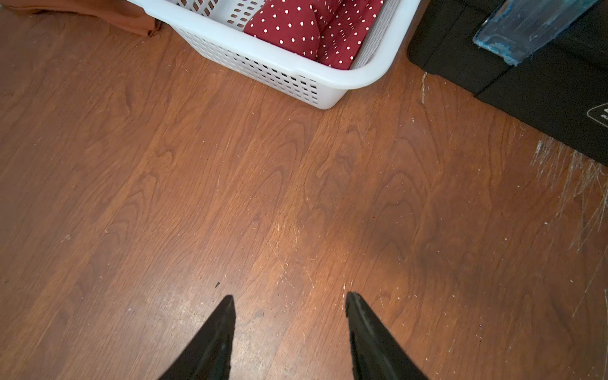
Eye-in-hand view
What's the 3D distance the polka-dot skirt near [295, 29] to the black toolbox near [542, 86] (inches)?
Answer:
The real-world distance between the polka-dot skirt near [295, 29] and the black toolbox near [542, 86] is approximately 9.6 in.
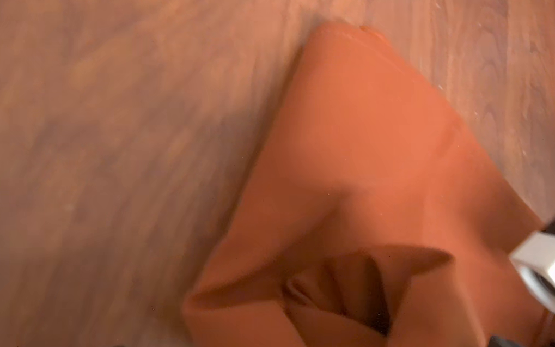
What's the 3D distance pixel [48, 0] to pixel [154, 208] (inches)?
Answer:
The real-world distance between pixel [48, 0] and pixel [154, 208] is approximately 3.0 in.
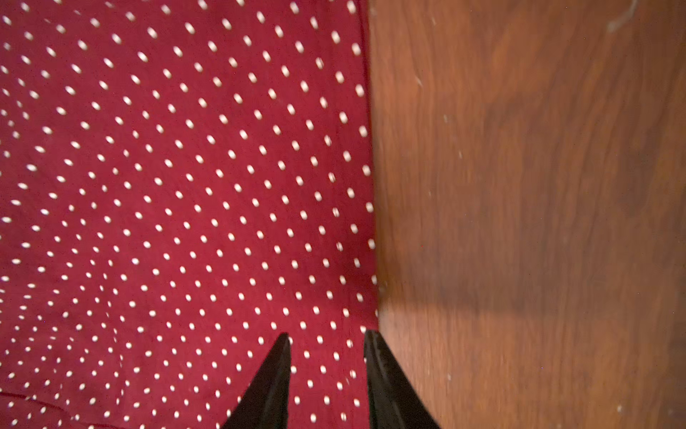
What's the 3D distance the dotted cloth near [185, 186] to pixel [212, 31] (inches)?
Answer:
The real-world distance between the dotted cloth near [185, 186] and pixel [212, 31] is approximately 3.0 in.
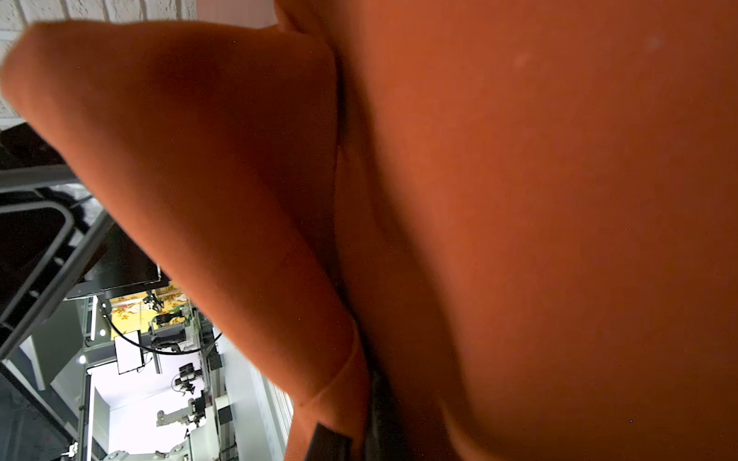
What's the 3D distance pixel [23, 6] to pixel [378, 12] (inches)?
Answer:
The real-world distance between pixel [23, 6] and pixel [378, 12] is approximately 24.6 in.
